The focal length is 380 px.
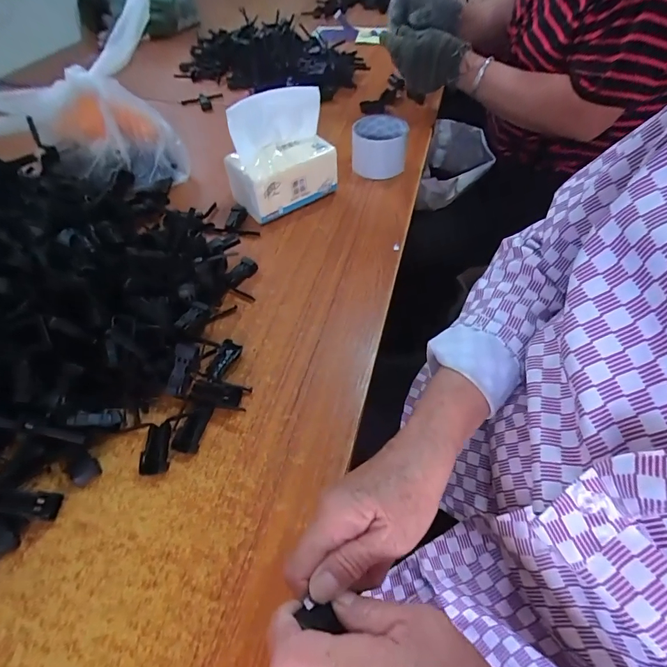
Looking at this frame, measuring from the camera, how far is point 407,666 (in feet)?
0.57

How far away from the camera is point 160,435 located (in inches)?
13.49

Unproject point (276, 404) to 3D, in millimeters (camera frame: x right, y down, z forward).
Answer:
(-55, 68, 371)

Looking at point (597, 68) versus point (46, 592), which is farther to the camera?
point (597, 68)

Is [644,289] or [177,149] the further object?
[177,149]

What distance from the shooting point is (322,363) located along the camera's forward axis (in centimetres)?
39.7

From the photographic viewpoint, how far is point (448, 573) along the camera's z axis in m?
0.31

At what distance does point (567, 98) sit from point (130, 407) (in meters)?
0.71

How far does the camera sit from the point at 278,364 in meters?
0.40

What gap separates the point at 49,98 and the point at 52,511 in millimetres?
569

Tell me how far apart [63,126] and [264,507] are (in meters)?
0.64

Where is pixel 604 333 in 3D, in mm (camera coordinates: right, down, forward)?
(146, 0, 207)

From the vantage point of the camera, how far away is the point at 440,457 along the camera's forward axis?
0.24 meters

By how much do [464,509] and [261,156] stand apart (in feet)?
1.51

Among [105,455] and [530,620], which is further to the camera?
[105,455]

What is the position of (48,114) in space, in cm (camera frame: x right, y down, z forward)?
(-42.0, -32.3, 56.8)

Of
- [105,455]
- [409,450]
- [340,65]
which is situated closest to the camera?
[409,450]

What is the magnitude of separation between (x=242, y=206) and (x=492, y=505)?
0.48 m

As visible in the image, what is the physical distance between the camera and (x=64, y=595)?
0.28 meters

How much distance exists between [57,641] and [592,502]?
1.149ft

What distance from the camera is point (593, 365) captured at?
208 mm

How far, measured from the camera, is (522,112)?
61.2 cm

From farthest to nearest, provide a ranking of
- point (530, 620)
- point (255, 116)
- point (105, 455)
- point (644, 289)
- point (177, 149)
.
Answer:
point (177, 149) → point (255, 116) → point (105, 455) → point (530, 620) → point (644, 289)
